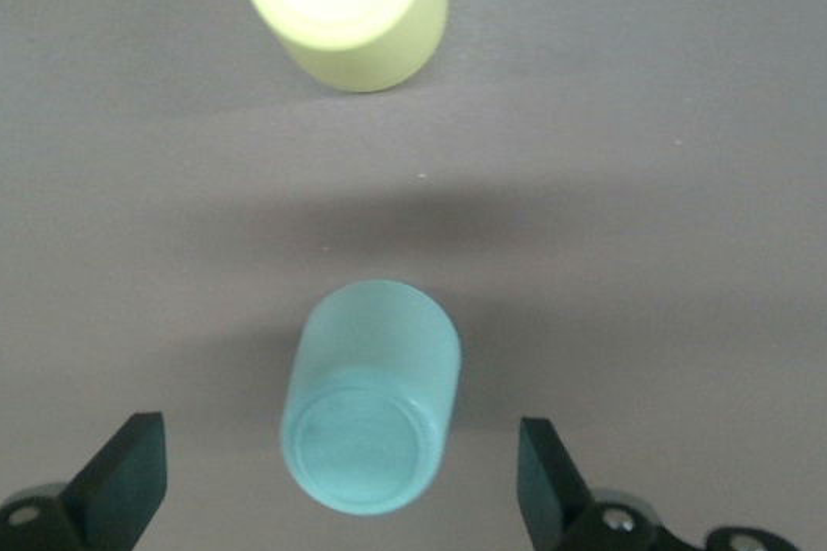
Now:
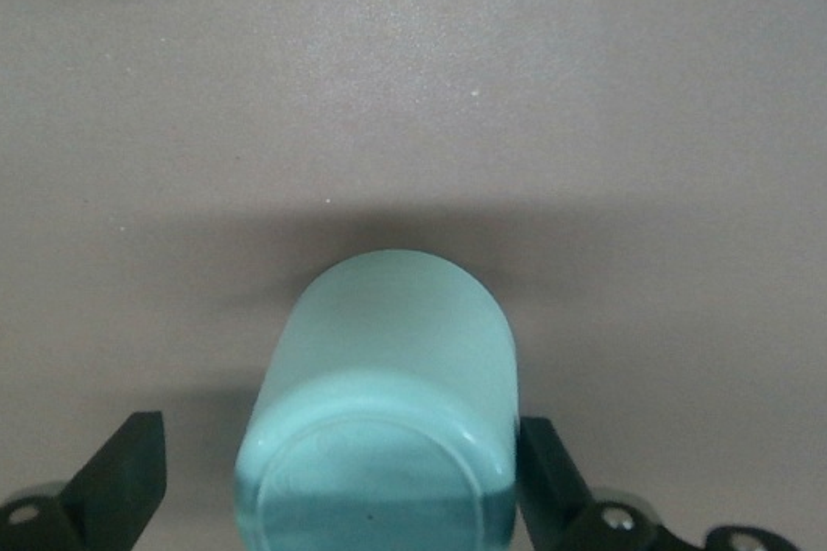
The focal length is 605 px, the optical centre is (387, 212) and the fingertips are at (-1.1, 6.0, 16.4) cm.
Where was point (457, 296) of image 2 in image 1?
[419, 315]
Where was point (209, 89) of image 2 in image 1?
[244, 152]
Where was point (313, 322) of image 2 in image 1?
[319, 329]
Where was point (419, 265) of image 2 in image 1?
[397, 292]
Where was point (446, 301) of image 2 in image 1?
[412, 318]
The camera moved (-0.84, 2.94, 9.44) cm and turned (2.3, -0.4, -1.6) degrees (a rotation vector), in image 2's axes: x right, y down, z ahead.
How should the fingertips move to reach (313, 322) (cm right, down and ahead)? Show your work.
In image 1: (319, 329)
Lens distortion: small
Without the rotation = (319, 329) rotated by (-2.3, 0.4, 1.6) degrees = (319, 352)
Disparity in y = 352 - 322 = 30 px
Pixels from centre = 352 - 212 = 140 px
Depth = (focal length · move down - pixels from centre · move ahead) / disparity = (605 · 2.94 - 140 · 9.44) / 30 = (1778.7 - 1321.6) / 30 = 457.1 / 30 = 15.2 cm
Right of the camera = (x - centre x) · depth / focal length = (313 - 387) · 15.2 / 605 = -1.9 cm
Down from the camera = (y - centre y) · depth / focal length = (322 - 212) · 15.2 / 605 = 2.8 cm
Offset = (right, down, depth) - fingertips = (-1.9, 2.8, 15.2) - (-1.1, 6.0, 16.4) = (-0.8, -3.2, -1.2) cm
Between the fingers? no
